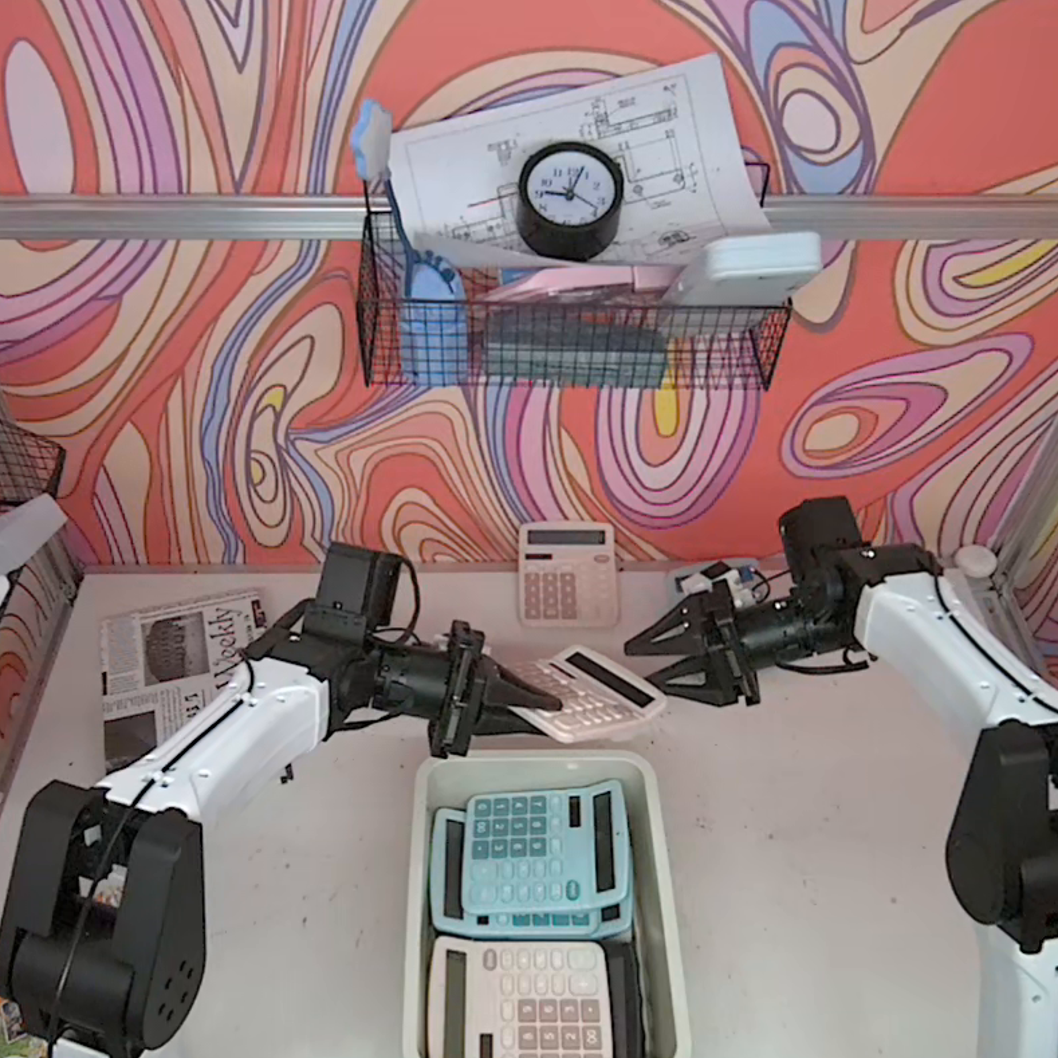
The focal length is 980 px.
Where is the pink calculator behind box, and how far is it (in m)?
(492, 1002), 0.798 m
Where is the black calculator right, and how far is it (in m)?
(625, 976), 0.813 m
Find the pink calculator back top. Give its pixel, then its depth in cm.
(577, 561), 120.4 cm
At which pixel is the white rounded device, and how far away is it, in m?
(734, 262), 0.719 m
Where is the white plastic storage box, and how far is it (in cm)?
(545, 962), 82.0 cm
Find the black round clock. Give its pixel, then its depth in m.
(571, 191), 0.799 m
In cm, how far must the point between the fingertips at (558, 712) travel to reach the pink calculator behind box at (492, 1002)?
24.1
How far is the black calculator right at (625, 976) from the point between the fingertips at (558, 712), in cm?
22.5
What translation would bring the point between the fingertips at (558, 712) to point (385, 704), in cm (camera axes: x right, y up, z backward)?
-13.9, 0.9, 4.2
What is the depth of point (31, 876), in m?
0.51
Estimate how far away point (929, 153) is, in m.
0.89
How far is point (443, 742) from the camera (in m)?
0.77
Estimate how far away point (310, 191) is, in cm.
91.2
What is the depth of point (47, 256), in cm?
95.3
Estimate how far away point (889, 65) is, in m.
0.84
